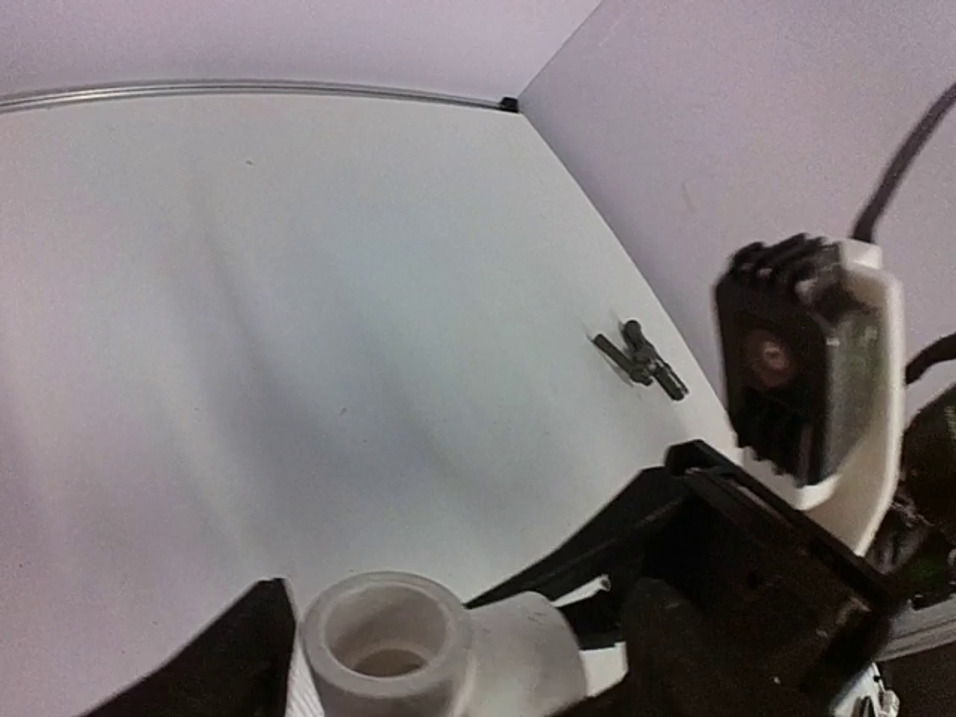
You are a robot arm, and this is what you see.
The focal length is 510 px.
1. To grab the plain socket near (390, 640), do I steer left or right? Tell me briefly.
Left, I think.
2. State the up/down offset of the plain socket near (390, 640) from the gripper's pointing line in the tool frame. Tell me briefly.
Approximately 0.013 m down.
